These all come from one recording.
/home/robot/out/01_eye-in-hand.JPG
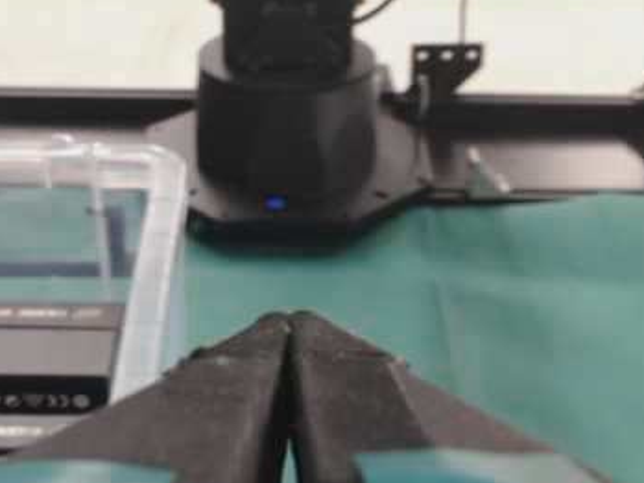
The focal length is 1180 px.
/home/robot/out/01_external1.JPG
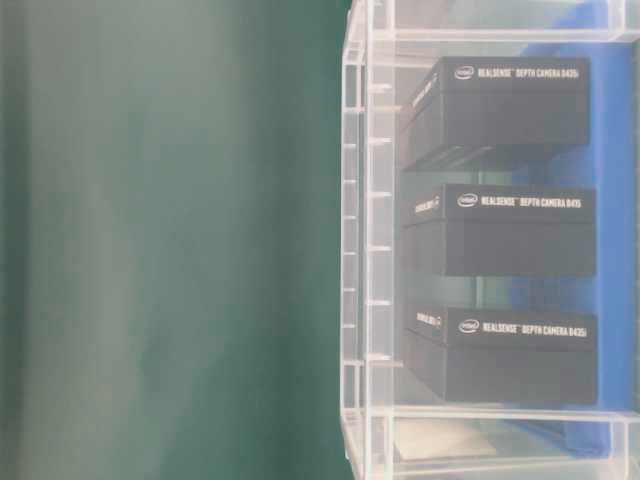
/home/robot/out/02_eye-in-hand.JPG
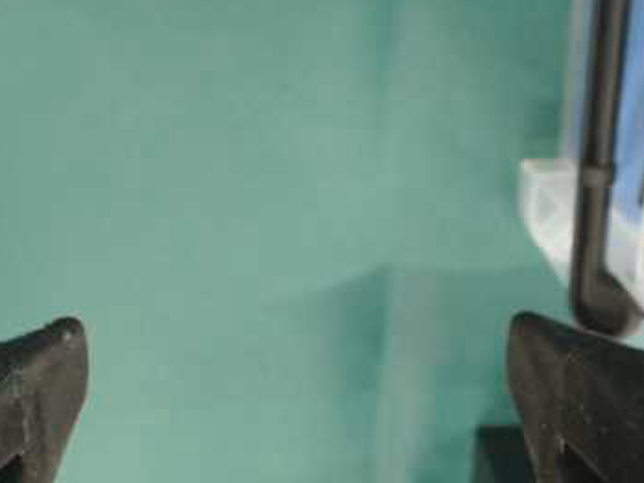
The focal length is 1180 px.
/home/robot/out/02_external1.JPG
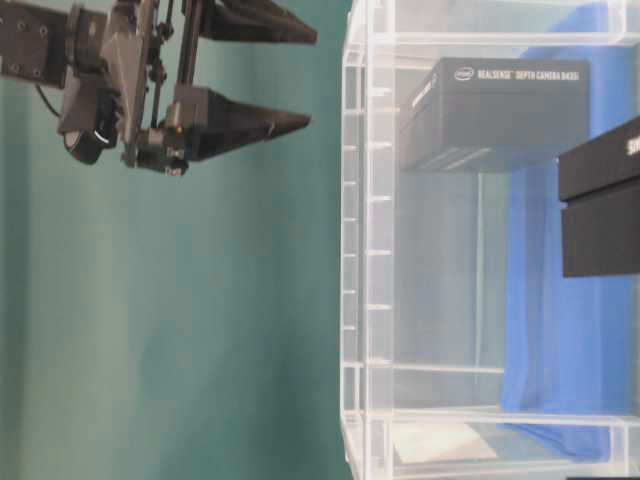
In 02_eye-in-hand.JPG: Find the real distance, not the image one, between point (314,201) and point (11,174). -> The distance of point (314,201) from point (11,174) is about 4.1 in.
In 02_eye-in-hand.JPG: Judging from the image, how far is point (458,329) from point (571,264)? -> The 3D distance between point (458,329) and point (571,264) comes to 4.6 in.
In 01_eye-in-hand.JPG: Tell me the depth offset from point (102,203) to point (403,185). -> Depth-wise, point (403,185) exceeds point (102,203) by 8.9 in.
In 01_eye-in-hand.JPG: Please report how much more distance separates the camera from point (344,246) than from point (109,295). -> Behind point (109,295), at a greater camera distance, sits point (344,246), by 6.4 in.
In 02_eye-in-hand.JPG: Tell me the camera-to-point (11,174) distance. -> The estimated depth of point (11,174) from the camera is 15.3 in.
